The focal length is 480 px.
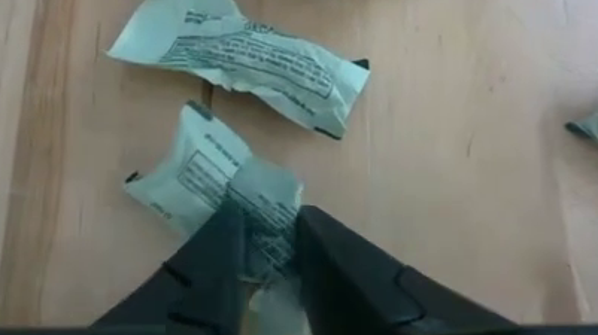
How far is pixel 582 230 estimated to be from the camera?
126 mm

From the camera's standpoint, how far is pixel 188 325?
0.190ft

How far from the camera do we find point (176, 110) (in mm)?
114

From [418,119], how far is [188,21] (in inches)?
2.41

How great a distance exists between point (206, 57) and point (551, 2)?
0.313 feet

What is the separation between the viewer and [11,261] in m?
0.100

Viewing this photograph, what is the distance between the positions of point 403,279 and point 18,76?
9.8cm

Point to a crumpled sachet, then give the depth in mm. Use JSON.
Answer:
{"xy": [224, 188], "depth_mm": 103}

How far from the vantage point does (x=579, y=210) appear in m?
0.127

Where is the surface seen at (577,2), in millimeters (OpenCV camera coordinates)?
(75, -45, 140)

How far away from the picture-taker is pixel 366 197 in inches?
4.65

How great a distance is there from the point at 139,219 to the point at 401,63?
0.248 feet

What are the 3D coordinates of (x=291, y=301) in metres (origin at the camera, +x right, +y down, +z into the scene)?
(-0.002, 0.028, 0.104)

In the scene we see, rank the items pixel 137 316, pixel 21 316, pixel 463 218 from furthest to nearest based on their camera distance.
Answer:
pixel 463 218 → pixel 21 316 → pixel 137 316

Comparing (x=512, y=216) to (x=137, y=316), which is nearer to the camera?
(x=137, y=316)

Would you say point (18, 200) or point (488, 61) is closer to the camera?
point (18, 200)

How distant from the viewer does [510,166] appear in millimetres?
126

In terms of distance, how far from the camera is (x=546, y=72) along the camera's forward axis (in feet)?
0.439
